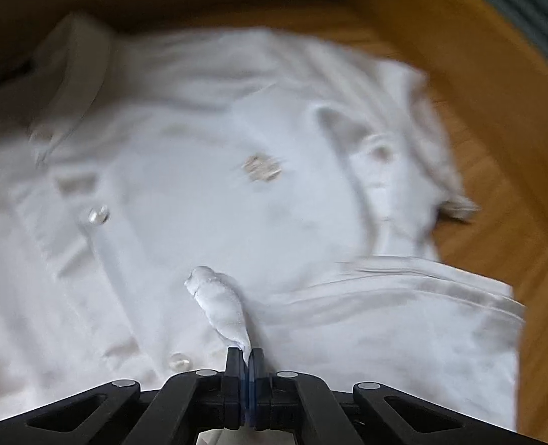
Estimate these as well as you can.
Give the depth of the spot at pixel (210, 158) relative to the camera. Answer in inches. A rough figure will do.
The spot at pixel (210, 158) sits about 9 in away.

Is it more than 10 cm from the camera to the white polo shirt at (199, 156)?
Yes.

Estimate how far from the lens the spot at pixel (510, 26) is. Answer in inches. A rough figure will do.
About 12 in from the camera.

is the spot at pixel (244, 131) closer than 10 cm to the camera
No.

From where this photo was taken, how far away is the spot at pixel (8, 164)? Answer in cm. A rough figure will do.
Somewhere near 19 cm.

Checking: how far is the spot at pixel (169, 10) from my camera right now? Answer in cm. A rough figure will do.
Its depth is about 34 cm.

